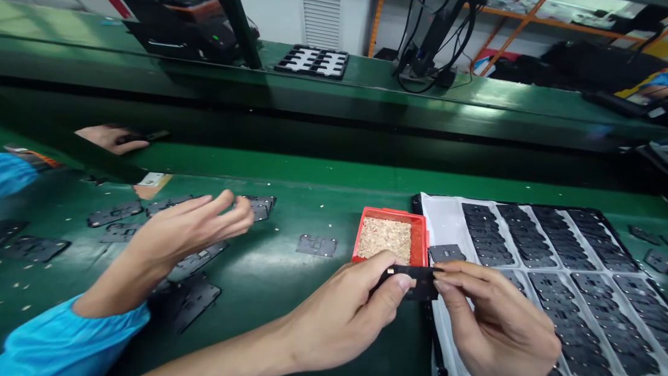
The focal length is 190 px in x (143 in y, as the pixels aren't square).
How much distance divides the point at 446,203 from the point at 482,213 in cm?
9.1

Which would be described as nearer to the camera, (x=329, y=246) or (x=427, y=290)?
(x=427, y=290)

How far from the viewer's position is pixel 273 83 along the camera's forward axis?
0.836m

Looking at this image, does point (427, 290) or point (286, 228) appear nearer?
point (427, 290)

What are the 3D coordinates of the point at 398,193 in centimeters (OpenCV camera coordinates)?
(16.2, 1.7, 45.1)

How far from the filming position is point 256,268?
1.166 feet

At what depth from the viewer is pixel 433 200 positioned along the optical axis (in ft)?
1.349

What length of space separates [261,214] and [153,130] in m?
0.452

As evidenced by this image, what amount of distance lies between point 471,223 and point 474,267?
0.891 ft

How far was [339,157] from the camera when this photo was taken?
0.719m

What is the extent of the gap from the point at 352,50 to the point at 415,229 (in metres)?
2.590

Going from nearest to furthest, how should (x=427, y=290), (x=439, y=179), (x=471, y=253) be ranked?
(x=427, y=290) < (x=471, y=253) < (x=439, y=179)

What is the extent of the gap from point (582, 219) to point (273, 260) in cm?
73.7

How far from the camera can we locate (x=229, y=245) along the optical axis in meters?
0.381

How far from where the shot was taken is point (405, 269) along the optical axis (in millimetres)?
185

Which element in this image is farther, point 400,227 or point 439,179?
point 439,179

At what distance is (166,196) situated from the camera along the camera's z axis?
1.446ft

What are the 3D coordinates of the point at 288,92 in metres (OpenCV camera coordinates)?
(-0.248, -0.699, 1.057)

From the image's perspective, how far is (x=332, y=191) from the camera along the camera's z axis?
0.444 metres

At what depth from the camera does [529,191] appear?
1.529ft

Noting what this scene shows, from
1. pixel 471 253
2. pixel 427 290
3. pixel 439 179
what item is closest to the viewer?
pixel 427 290

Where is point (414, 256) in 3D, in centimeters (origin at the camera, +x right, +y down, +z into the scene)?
(15.4, 17.2, 35.1)

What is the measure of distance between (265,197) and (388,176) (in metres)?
0.300
